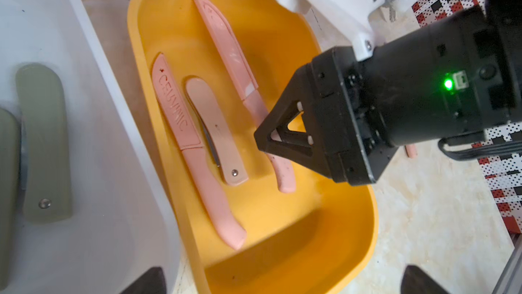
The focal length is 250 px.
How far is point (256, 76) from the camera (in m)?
0.27
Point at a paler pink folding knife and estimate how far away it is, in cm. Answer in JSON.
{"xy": [214, 125], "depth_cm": 22.6}
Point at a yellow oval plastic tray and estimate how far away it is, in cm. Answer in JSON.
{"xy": [363, 250], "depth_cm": 20.6}
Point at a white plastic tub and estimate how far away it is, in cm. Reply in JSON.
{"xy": [109, 83], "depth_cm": 13.7}
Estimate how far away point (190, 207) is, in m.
0.20
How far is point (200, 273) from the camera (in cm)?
13.5
